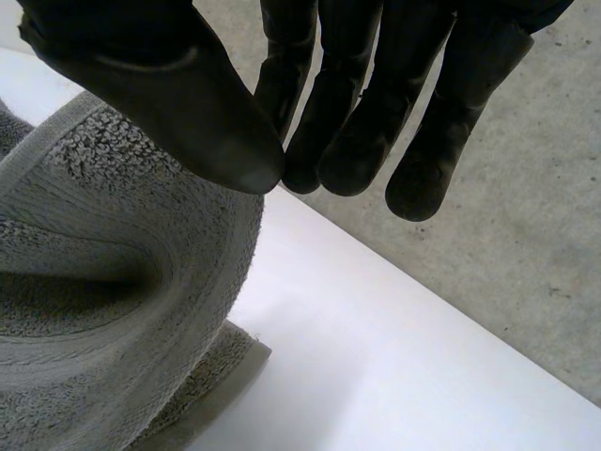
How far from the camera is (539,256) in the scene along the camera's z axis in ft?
1.763

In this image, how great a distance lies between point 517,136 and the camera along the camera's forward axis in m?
0.531

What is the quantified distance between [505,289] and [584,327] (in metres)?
0.110

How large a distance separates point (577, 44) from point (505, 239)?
0.906ft

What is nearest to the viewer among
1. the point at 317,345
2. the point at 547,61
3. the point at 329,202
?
the point at 317,345

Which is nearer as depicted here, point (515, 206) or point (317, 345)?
point (317, 345)

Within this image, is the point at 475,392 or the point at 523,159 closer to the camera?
the point at 475,392

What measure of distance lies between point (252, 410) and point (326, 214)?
46.6cm

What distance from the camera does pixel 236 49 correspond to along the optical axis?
72.6 centimetres

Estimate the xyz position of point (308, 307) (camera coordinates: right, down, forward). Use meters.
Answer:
(0.012, 0.089, 0.389)

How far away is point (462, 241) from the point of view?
0.583 metres

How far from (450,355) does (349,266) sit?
0.172 m

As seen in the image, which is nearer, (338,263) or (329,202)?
(338,263)

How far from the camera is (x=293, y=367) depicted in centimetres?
29.9

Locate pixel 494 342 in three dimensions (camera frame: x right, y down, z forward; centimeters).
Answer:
(29.3, 17.9, 54.6)

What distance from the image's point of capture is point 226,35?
733 millimetres

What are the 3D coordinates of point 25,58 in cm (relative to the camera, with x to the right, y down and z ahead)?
(-48.9, -29.5, 66.1)

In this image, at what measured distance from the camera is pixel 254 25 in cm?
70.1

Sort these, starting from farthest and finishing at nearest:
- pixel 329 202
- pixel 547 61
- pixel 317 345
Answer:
pixel 329 202 > pixel 547 61 > pixel 317 345

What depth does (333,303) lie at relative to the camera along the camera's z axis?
1.373ft

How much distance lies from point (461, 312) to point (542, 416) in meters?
0.187

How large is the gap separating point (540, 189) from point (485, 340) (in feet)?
0.762

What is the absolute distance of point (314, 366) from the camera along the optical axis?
1.018 feet
